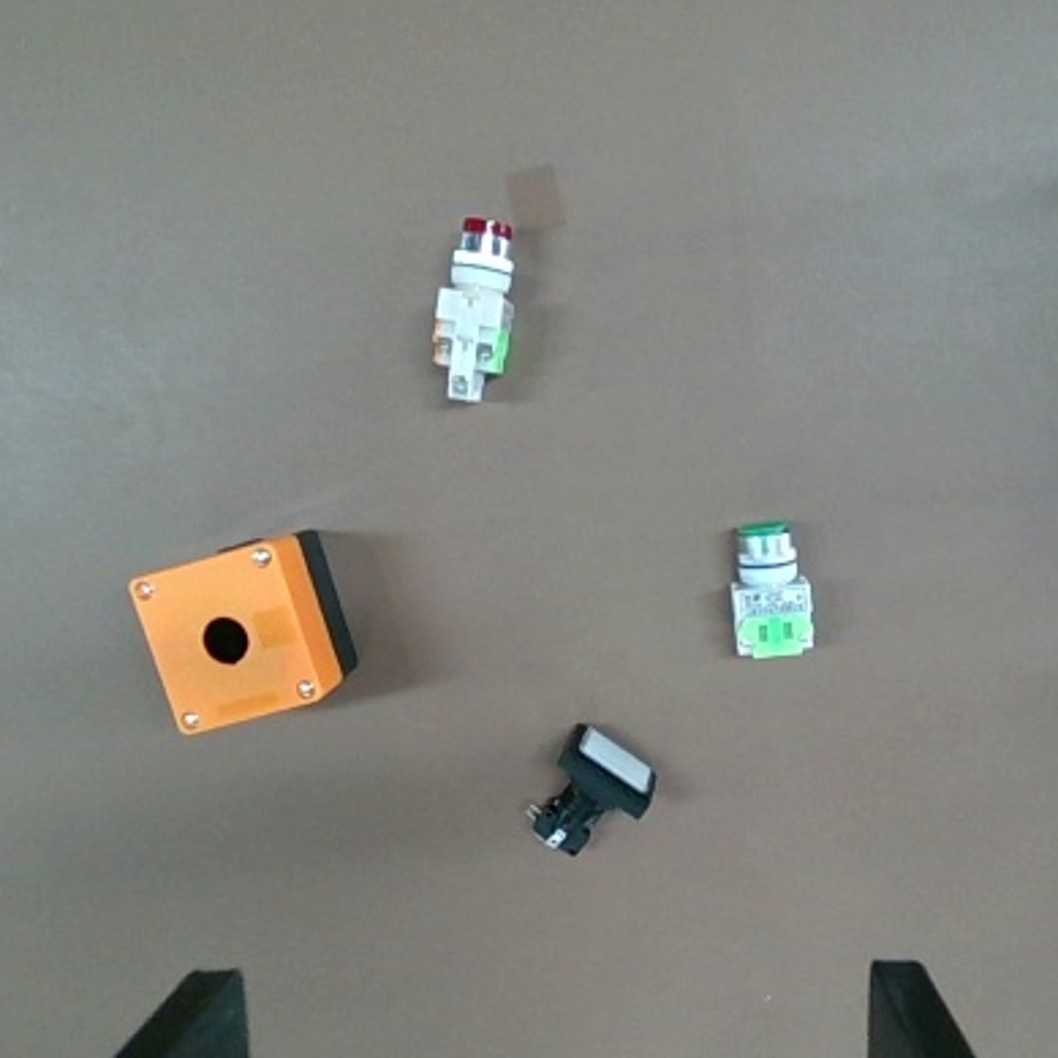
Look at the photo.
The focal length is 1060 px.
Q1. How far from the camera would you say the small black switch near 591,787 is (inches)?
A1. 20.4in.

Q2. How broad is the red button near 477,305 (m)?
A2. 0.034m.

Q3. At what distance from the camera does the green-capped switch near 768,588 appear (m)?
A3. 0.511m.

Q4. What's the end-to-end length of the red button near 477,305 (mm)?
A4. 85mm.

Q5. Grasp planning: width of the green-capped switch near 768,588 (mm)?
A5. 37mm.

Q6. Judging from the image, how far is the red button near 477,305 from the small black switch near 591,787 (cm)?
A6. 23.5cm.

